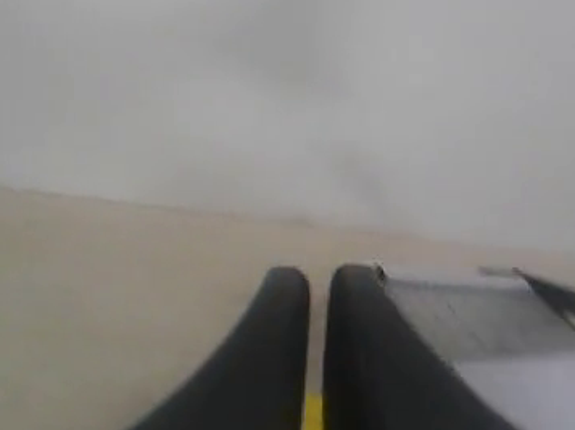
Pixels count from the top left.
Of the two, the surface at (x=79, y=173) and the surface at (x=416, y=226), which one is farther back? The surface at (x=416, y=226)
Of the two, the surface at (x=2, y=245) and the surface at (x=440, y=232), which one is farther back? The surface at (x=440, y=232)
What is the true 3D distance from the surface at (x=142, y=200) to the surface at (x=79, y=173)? About 6.2 cm
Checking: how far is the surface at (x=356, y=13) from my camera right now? About 70.3 cm
